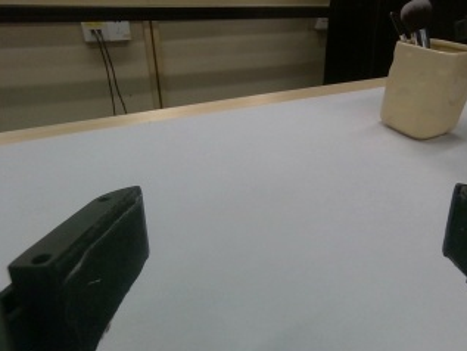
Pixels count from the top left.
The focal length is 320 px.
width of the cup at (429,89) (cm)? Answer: roughly 9.7 cm
